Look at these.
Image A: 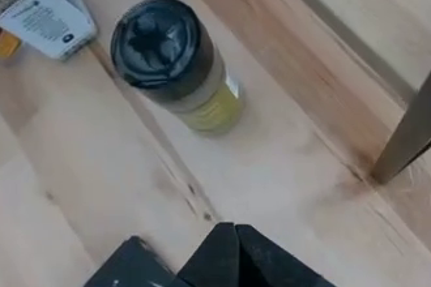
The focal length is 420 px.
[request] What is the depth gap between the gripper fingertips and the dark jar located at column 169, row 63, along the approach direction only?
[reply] Approximately 9.3 cm
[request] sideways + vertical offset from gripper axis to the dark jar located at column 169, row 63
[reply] 2.2 cm to the left, 3.4 cm up
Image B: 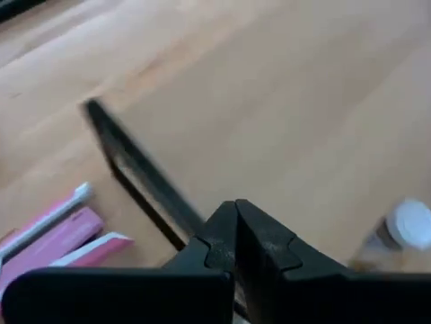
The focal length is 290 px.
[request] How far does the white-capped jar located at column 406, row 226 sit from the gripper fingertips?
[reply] Approximately 24.9 cm
